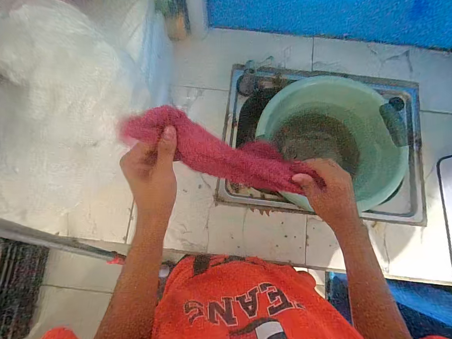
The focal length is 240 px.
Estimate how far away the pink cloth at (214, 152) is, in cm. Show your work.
Edge pixels: (122, 121), (303, 191)
Physical size: about 25.0 cm
Size in the image = sqrt((303 - 122)^2 + (191 - 121)^2) = 194 px
Depth = focal length * physical size / size in the image = 240 * 25.0 / 194 = 30.9 cm
